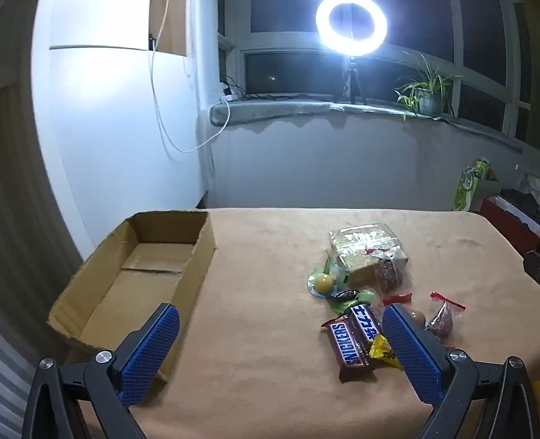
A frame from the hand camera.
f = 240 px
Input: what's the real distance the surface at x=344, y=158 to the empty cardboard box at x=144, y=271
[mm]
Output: Roughly 765 mm
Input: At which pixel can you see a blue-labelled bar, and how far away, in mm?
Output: x=366, y=321, 236 mm
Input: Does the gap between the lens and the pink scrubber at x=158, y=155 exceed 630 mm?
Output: Pink scrubber not visible
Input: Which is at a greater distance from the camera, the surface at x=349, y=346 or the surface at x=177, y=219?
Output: The surface at x=177, y=219
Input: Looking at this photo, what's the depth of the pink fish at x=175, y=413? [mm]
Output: Pink fish not found
